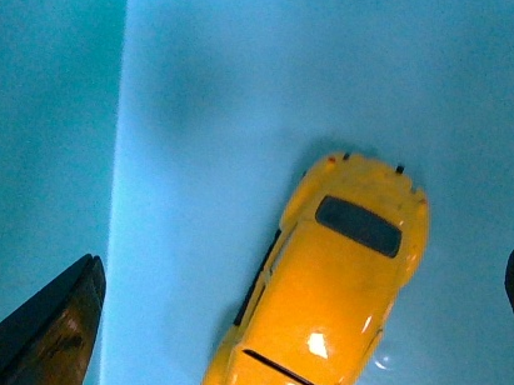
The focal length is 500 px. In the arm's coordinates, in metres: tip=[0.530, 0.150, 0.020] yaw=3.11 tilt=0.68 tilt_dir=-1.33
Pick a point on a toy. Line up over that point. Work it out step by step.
Toy: at (298, 345)
Where the gripper would land: (311, 246)
Error right in the picture ≈ -0.004 m
Error up in the picture ≈ -0.028 m
Picture right, in the arm's axes = (cos(yaw), sin(yaw)) = (cos(3.11), sin(3.11)) = (-1.000, 0.032)
Picture up, in the arm's axes = (-sin(yaw), cos(yaw)) = (-0.032, -1.000)
Move = error right × picture right + error up × picture up = -0.004 × (-1.000, 0.032) + (-0.028) × (-0.032, -1.000) = (0.005, 0.028) m
Goal = tip + move = (0.530, 0.150) + (0.005, 0.028) = (0.535, 0.178) m
Length of the move = √(0.005² + 0.028²) = 0.028 m
Lined up before moving (within 0.02 m)? 0.028 ≥ 0.02, so no
